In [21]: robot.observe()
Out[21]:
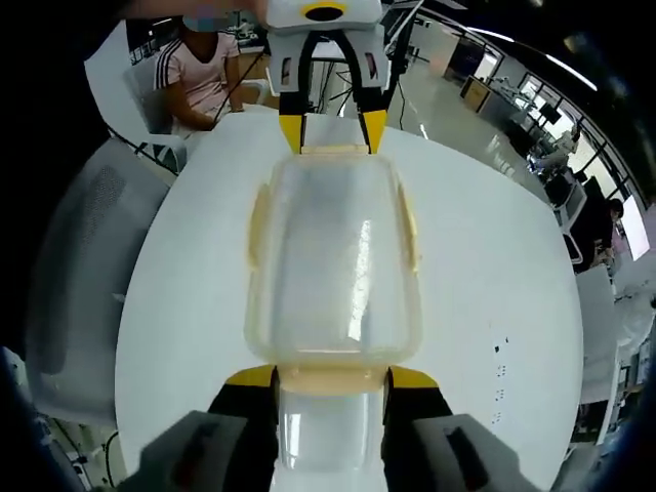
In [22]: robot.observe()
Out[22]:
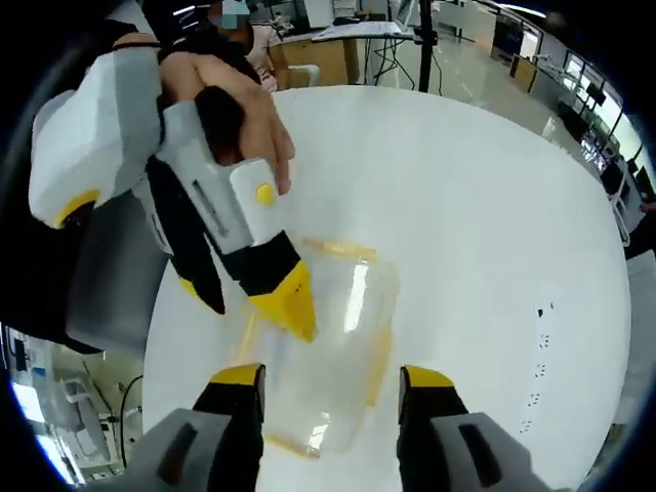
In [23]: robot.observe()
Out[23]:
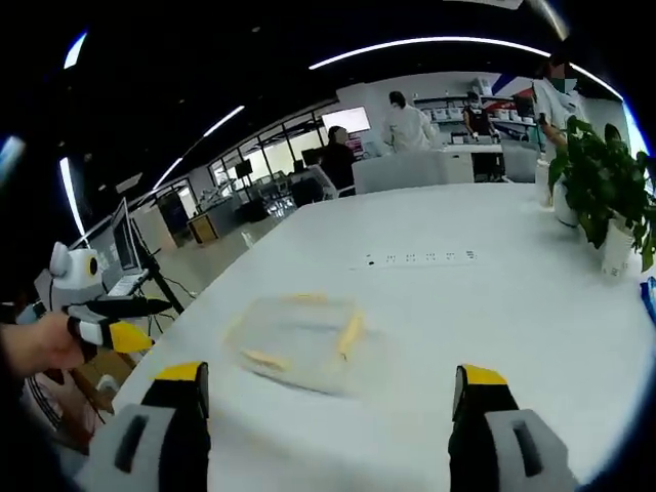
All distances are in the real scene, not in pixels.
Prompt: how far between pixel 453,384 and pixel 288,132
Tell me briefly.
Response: Roughly 611.4 cm in a straight line.

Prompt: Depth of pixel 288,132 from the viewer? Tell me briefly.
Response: Roughly 495.0 cm.

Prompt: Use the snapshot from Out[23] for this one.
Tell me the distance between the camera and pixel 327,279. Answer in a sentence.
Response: Its depth is about 44.9 cm.

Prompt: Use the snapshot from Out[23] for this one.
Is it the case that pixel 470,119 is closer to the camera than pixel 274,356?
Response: No

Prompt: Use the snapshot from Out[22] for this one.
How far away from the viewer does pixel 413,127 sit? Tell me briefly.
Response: Somewhere near 32.1 cm.

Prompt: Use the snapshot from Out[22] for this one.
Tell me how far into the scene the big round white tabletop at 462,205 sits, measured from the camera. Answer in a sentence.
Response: The camera is 25.5 cm from the big round white tabletop at 462,205.

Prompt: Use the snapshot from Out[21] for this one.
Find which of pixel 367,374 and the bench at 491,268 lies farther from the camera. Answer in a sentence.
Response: The bench at 491,268 is deeper.

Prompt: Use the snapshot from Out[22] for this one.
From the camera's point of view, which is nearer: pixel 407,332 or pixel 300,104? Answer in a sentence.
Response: Pixel 407,332 is the nearer one.

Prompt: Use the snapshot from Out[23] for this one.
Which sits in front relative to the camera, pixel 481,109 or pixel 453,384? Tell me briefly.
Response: Pixel 453,384.

